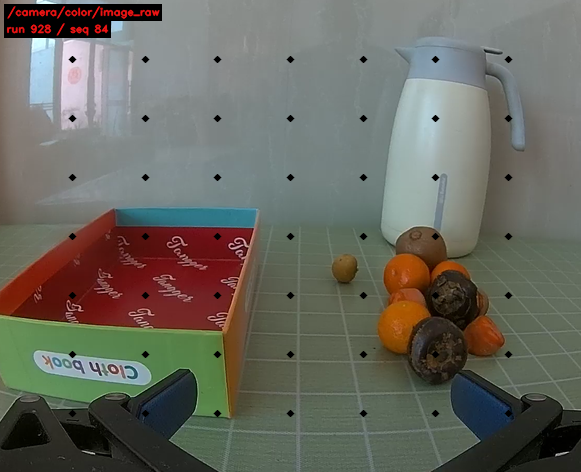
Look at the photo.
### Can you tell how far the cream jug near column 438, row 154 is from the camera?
approx. 404 mm

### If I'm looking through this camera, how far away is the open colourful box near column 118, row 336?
approx. 176 mm

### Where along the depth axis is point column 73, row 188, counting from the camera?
approx. 565 mm

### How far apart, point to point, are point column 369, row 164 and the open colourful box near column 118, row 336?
approx. 437 mm

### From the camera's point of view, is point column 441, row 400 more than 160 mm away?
yes

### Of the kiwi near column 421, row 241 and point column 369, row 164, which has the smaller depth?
the kiwi near column 421, row 241

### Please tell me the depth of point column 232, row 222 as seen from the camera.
approx. 399 mm

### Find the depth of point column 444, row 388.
approx. 219 mm

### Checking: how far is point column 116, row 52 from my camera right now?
approx. 503 mm

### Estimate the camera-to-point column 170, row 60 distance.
approx. 506 mm

